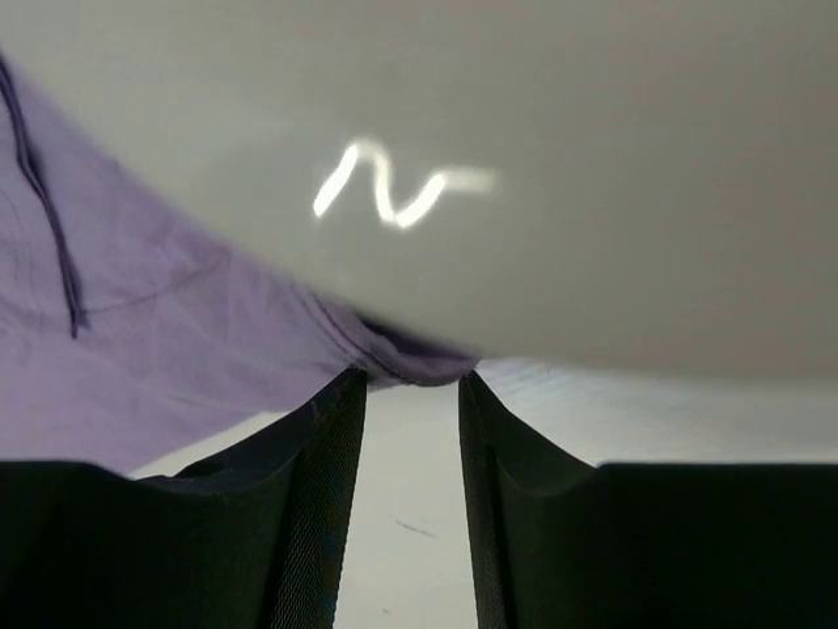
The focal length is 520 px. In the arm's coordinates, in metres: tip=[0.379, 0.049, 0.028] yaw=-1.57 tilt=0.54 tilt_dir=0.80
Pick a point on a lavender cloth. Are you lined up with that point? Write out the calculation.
Lavender cloth: pixel (199, 341)
Spot straight below the gripper: (429, 352)
Error right in the image ≈ -0.092 m
Error up in the image ≈ -0.015 m (measured in the arm's xy plane; from this camera angle, the point appears above the landing spot)
Image right, in the arm's axes = (cos(yaw), sin(yaw)) = (cos(-1.57), sin(-1.57)) = (0.001, -1.000)
Image up, in the arm's axes = (-sin(yaw), cos(yaw)) = (1.000, 0.001)
Move = error right × image right + error up × image up = -0.092 × (0.001, -1.000) + (-0.015) × (1.000, 0.001) = (-0.015, 0.092) m
New position = tip + move = (0.379, 0.049) + (-0.015, 0.092) = (0.364, 0.141) m
Distance to move = √((-0.015)² + 0.092²) = 0.093 m
Lined up (within 0.02 m)? 0.093 ≥ 0.02, so no
